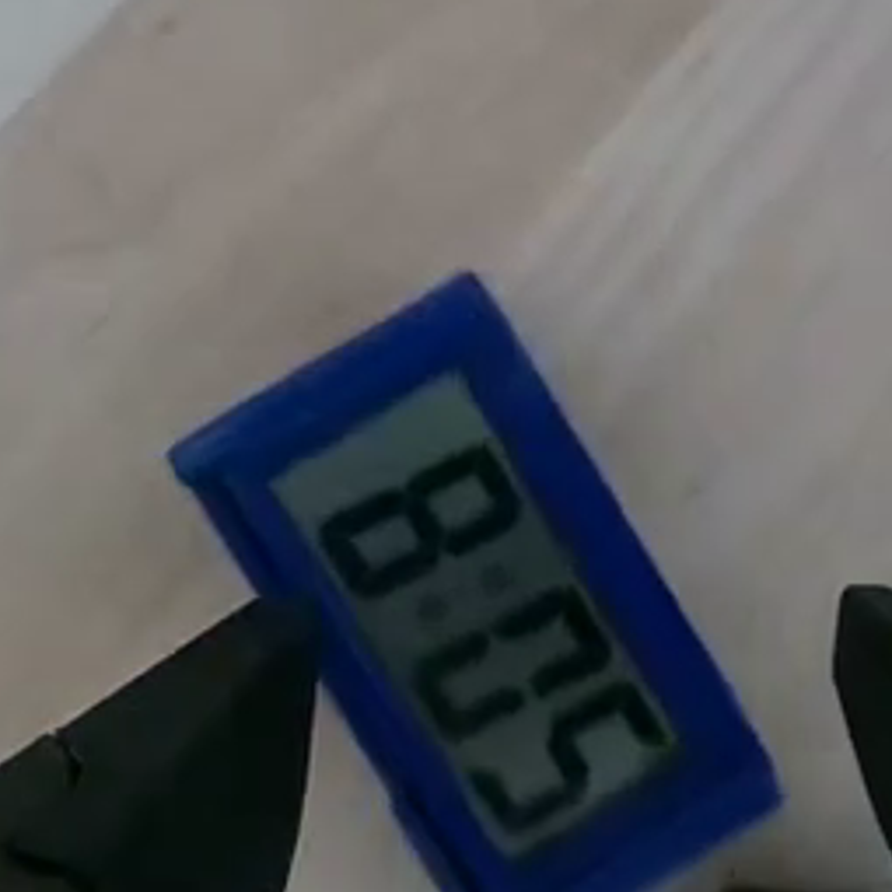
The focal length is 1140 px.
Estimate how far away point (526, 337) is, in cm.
12.2
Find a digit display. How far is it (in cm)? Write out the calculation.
Pixel: (480, 617)
Endpoints: (319, 362), (647, 887)
Span in the image = √((647 - 319)² + (887 - 362)²) = 619 px
True span ≈ 6.2 cm
Distance from the camera = focal length · true span / span in the image = 1140 · 6.2 / 619 = 11.4 cm
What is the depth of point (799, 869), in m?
0.126
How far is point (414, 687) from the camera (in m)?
0.111
